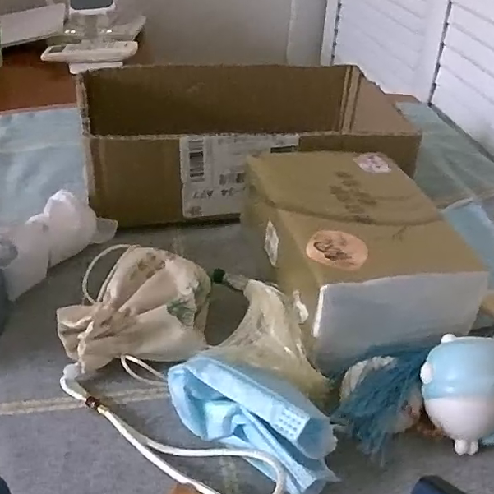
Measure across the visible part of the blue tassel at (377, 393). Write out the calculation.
Actual span ≈ 2.4 cm
Opposite edges: (357, 384), (404, 405)
Span in pixels = √((404 - 357)² + (405 - 384)²) = 51 px
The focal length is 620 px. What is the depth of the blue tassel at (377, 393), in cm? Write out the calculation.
Depth = focal length × actual span / span in pixels = 620 × 2.4 / 51 = 29.2 cm
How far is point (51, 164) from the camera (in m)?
0.465
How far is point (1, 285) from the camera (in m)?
0.321
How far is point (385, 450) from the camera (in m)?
0.272
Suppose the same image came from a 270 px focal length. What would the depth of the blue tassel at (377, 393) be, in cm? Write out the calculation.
Depth = focal length × actual span / span in pixels = 270 × 2.4 / 51 = 12.7 cm
